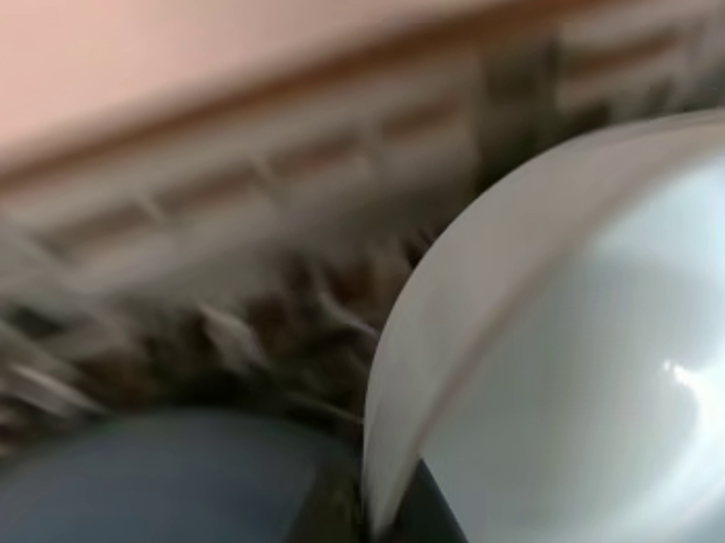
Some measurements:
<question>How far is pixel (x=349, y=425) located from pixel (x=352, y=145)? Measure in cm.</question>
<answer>10.7</answer>
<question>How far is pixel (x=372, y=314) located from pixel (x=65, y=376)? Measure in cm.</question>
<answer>12.6</answer>
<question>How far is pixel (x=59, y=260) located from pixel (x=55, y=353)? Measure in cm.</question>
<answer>5.7</answer>
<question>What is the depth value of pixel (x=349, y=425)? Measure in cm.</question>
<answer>26.5</answer>
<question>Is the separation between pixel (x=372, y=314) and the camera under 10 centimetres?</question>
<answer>No.</answer>
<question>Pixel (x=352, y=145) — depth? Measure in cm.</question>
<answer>23.9</answer>
